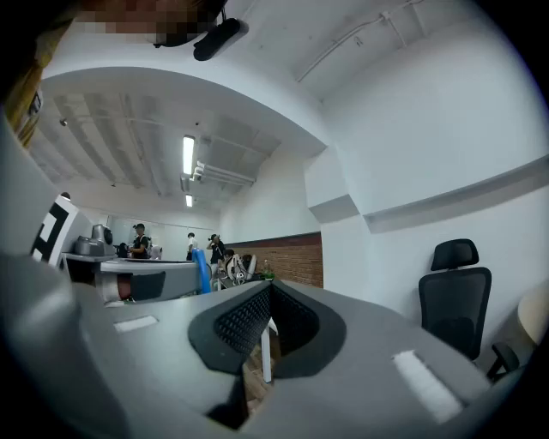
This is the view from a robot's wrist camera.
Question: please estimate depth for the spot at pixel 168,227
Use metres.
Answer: Roughly 4.386 m from the viewpoint.

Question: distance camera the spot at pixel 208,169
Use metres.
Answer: Roughly 2.419 m.

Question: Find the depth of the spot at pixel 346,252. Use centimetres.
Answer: 98.0 cm, roughly.

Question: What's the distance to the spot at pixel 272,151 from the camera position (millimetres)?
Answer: The camera is 2447 mm from the spot at pixel 272,151.

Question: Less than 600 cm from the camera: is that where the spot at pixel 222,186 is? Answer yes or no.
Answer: Yes.

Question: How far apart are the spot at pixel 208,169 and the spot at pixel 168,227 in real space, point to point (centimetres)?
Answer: Roughly 383.5 cm.

